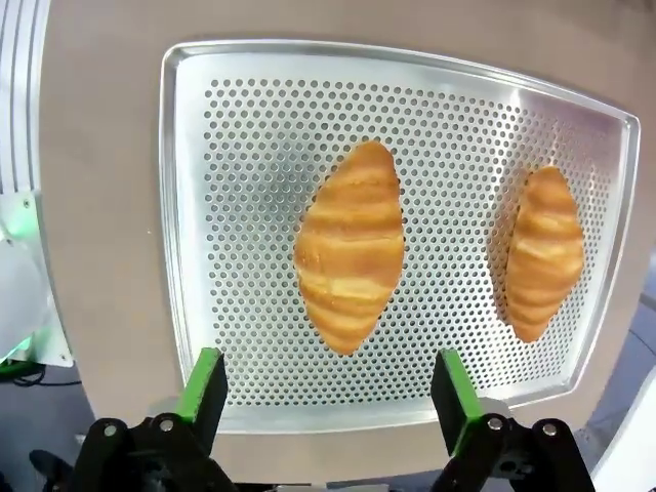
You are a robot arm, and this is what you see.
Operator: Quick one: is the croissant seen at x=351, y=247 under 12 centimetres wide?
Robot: yes
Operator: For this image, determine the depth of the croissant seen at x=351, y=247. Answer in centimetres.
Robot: about 21.6 centimetres
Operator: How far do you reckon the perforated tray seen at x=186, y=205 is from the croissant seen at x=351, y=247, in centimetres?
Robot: about 11.7 centimetres
